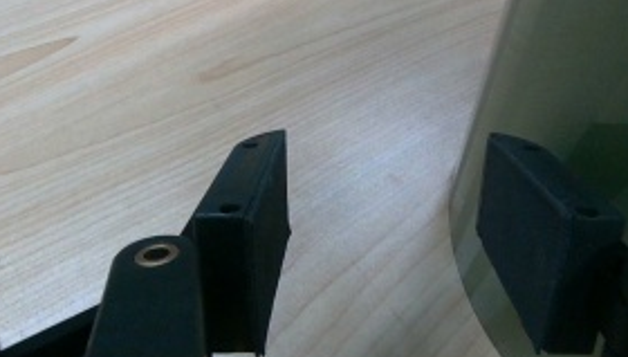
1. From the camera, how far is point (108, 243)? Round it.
approximately 7 in
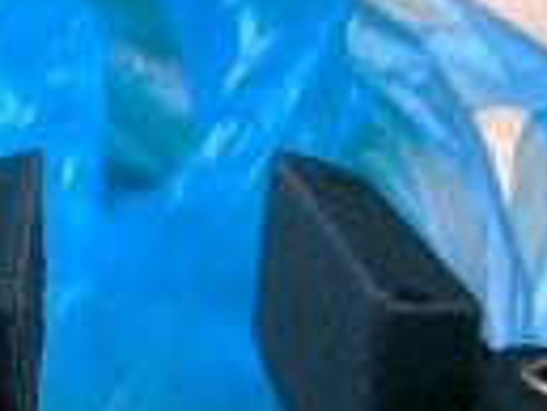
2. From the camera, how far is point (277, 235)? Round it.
approximately 4 in
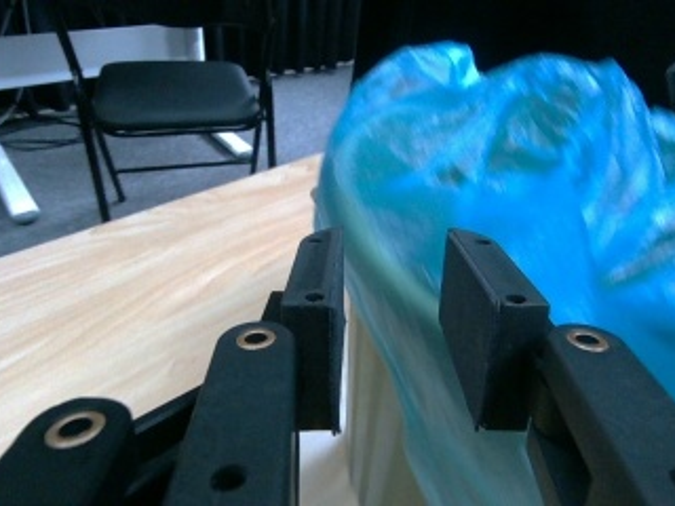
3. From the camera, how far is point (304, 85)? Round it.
approximately 95 in
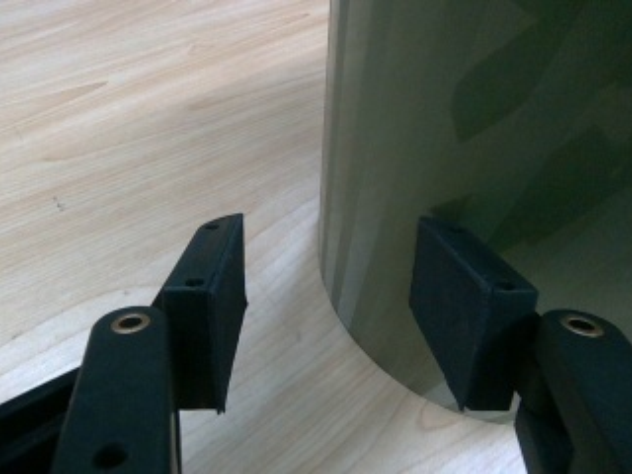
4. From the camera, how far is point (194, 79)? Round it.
approximately 11 in
